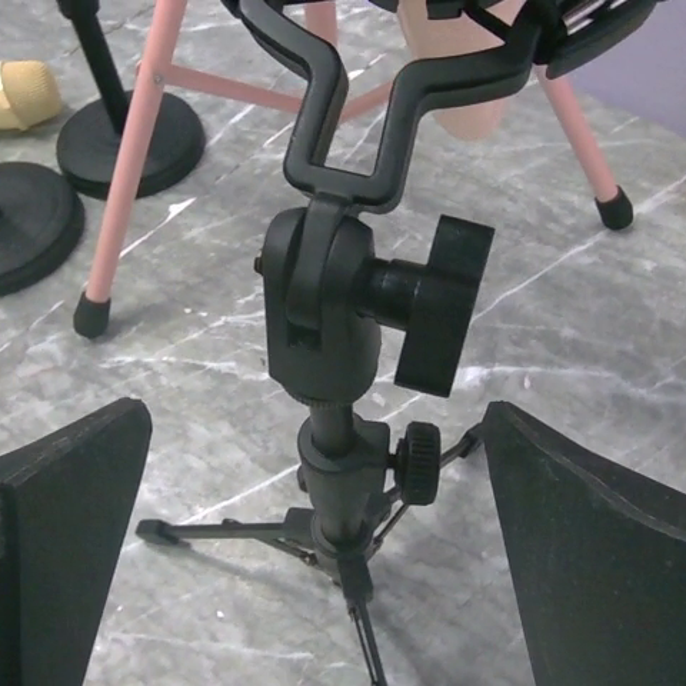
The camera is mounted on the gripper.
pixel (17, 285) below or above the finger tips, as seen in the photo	Above.
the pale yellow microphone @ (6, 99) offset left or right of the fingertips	23.8cm to the left.
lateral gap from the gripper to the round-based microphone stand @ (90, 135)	17.6cm to the left.
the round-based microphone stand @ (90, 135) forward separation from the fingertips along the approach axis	32.7cm.
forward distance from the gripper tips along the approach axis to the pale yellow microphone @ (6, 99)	34.5cm.
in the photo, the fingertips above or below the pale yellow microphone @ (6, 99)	Below.
